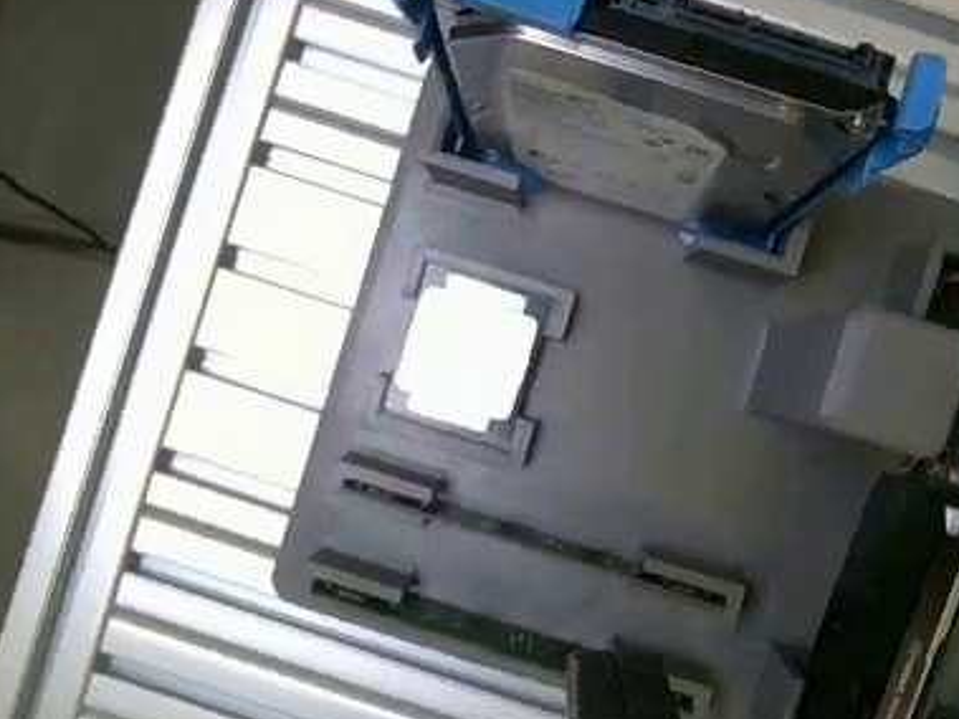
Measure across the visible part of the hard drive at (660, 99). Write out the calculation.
Real span ~ 9.6 cm
Edges: (447, 34), (853, 159)
Span in the image = sqrt((853 - 447)**2 + (159 - 34)**2) = 425 px
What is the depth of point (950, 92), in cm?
36.2
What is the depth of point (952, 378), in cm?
21.5
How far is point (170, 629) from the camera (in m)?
0.374
